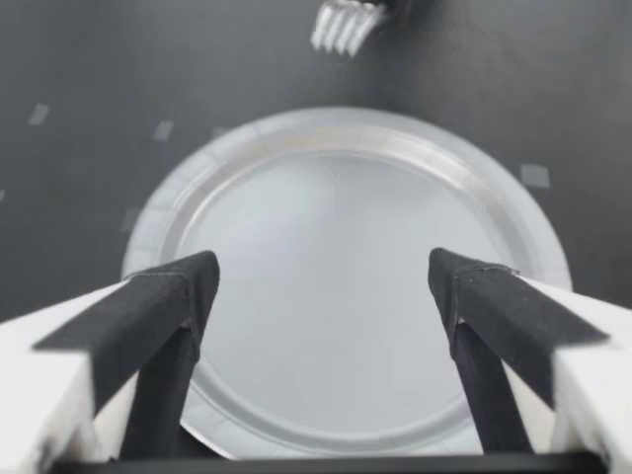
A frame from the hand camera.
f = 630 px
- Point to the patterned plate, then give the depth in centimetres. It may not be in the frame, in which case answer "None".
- None
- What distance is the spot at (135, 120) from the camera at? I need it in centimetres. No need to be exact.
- Looks like 46 cm.
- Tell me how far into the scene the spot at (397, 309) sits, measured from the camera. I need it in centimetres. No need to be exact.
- 37 cm from the camera.
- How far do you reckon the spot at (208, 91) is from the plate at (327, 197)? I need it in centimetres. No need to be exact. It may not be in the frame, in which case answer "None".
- That's roughly 14 cm.
